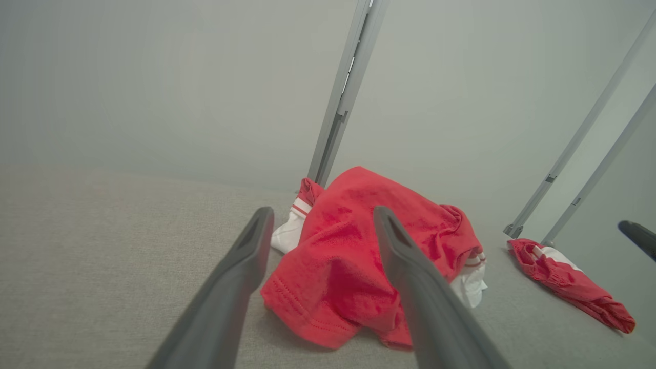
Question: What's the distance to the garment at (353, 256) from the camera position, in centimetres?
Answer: 21.2 centimetres

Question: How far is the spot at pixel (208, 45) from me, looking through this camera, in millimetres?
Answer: 537 millimetres

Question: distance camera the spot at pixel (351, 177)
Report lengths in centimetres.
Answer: 27.5 centimetres

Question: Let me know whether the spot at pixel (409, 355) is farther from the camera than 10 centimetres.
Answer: Yep

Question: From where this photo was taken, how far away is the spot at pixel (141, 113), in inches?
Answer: 22.1 inches

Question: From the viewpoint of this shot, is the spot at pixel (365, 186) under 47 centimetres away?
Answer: Yep

